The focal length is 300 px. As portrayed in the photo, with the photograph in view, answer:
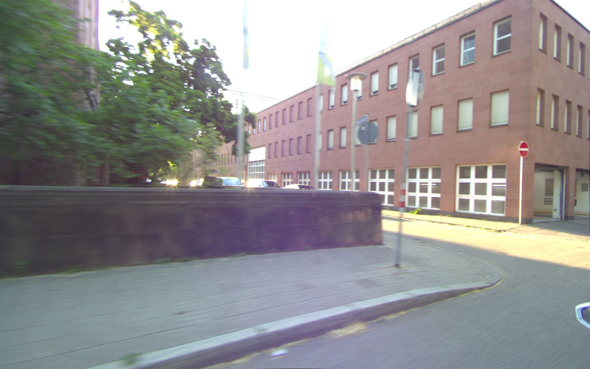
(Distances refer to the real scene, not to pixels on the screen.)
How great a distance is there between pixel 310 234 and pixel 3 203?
4.74 metres

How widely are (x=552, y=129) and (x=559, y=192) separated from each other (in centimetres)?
322

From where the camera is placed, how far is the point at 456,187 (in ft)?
49.1

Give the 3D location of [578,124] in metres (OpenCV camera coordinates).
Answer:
(14.40, -3.06, 15.51)

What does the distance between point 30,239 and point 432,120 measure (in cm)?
1655

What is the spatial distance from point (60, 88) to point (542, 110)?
17356 millimetres

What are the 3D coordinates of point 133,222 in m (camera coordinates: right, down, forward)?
(-2.53, 0.53, 4.67)

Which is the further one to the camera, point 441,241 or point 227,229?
point 441,241

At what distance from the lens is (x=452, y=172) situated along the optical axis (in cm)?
1490

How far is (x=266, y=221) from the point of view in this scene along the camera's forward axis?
227 inches

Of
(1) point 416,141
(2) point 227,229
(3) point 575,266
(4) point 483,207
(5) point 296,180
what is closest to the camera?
(2) point 227,229

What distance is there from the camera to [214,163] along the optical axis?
1036 cm

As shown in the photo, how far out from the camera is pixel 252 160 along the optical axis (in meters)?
36.7

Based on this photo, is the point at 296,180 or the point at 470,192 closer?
the point at 470,192

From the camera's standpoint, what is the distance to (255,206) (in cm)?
567

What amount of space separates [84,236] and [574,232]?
14.2m

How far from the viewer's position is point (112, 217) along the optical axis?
449 centimetres

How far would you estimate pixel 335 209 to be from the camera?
6640 mm

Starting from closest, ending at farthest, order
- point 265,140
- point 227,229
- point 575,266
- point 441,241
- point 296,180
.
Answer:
1. point 227,229
2. point 575,266
3. point 441,241
4. point 296,180
5. point 265,140

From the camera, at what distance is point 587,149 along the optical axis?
53.6ft

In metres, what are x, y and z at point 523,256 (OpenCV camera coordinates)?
(4.97, 1.47, 6.65)

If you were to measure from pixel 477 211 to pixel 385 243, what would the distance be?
9.00 metres

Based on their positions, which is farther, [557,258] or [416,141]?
[416,141]
